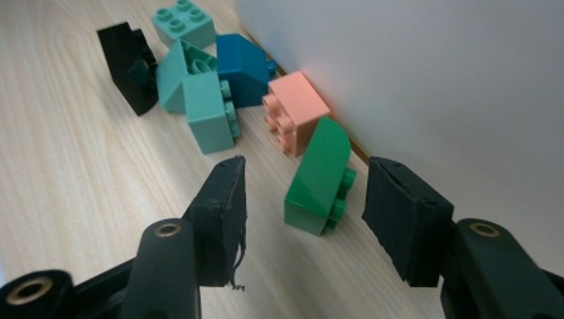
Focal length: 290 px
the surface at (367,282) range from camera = 5.3 inches.
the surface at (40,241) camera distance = 5.7 inches.
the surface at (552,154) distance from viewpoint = 2.9 inches.
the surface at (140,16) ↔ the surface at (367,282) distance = 9.8 inches.
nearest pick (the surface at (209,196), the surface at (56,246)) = The surface at (209,196).
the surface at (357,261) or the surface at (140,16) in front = The surface at (357,261).
